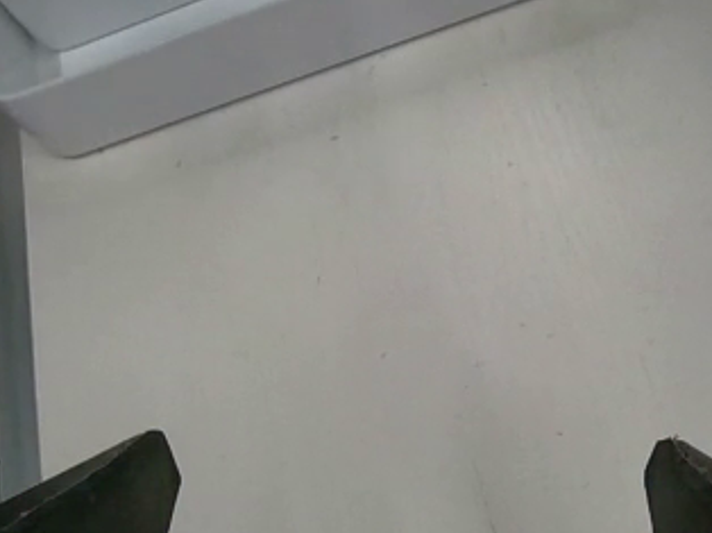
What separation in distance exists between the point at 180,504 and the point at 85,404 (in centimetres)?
5.8

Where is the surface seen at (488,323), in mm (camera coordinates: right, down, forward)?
(47, 20, 309)

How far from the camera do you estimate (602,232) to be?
31.2 centimetres

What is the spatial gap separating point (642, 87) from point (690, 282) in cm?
8.2

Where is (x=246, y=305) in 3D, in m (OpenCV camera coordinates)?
(-0.041, 0.015, 0.339)

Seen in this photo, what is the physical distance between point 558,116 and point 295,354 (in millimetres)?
133

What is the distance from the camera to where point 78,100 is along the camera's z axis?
36.2 cm

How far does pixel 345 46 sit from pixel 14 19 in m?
0.15

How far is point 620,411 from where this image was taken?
282 millimetres

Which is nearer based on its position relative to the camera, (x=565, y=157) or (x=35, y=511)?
(x=35, y=511)

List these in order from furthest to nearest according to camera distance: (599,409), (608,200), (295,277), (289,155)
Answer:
1. (289,155)
2. (295,277)
3. (608,200)
4. (599,409)

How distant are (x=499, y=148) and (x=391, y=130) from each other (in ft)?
0.15

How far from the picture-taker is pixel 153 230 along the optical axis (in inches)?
14.39

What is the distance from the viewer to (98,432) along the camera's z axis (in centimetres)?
33.2

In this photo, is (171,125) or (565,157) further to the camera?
(171,125)

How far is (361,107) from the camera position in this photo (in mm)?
364

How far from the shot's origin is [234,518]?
30.2cm

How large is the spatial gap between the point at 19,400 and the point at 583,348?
0.22 metres

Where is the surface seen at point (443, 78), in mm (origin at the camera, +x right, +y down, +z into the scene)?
(35, -74, 359)

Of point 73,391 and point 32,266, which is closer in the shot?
point 73,391

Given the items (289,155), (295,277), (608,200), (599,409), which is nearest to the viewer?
(599,409)

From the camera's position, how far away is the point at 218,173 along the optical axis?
0.37m

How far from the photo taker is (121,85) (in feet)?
1.18
